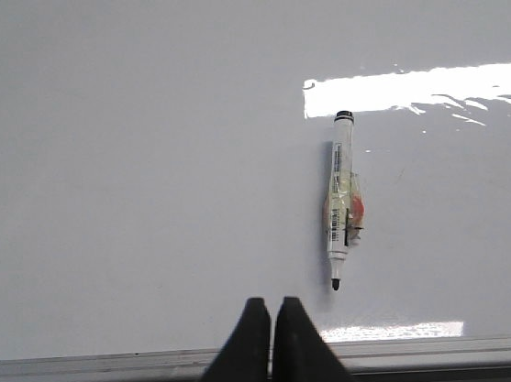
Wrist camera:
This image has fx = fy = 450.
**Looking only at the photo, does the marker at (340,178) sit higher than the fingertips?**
yes

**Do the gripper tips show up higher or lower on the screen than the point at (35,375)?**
higher

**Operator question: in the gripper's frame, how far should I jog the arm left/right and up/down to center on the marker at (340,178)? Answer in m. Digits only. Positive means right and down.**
+0.053, +0.028

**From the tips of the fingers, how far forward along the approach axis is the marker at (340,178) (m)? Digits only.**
0.219

